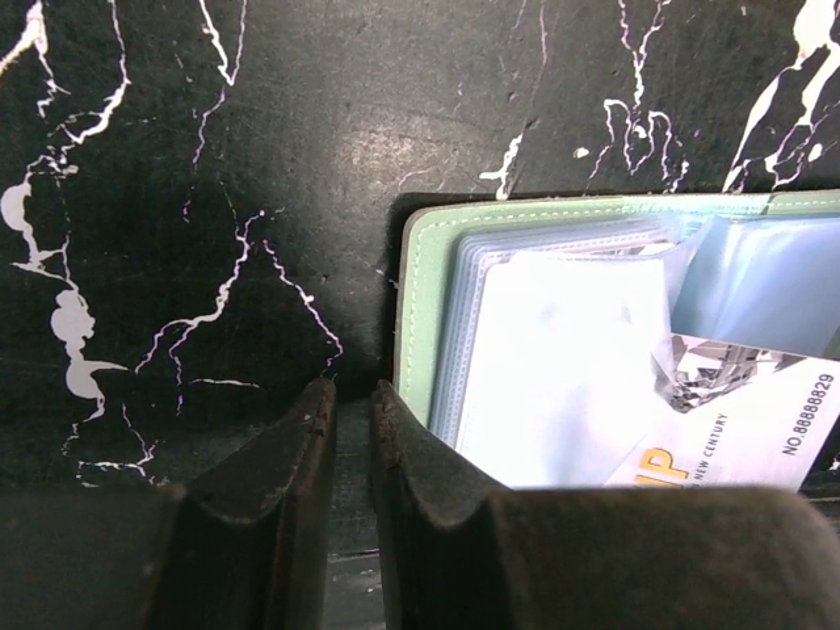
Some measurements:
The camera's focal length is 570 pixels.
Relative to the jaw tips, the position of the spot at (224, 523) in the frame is lower.
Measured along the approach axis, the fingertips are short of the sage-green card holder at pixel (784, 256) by 31 millimetres.
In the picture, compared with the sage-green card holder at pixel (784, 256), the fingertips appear lower.
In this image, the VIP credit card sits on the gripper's right.
